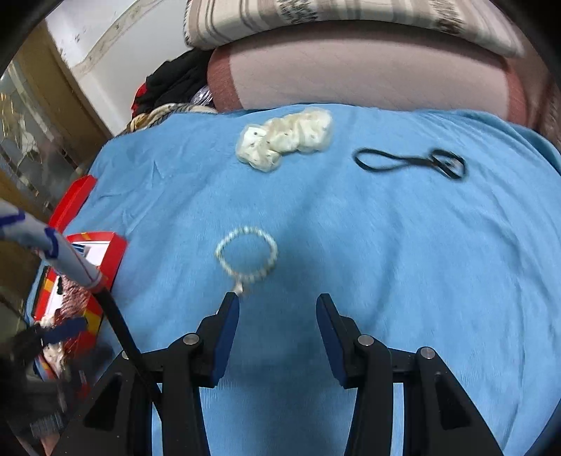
### The spot at <322, 255> or the cream scrunchie located at <286, 139>: which one is nearer the camera?
The spot at <322, 255>

### Find the depth of the spot at <233, 140>. Say it as you would aloud.
Thirty-three centimetres

### Depth ordering question: the spot at <399, 328> in front of the spot at <193, 337> relative to the camera? (Y/N)
N

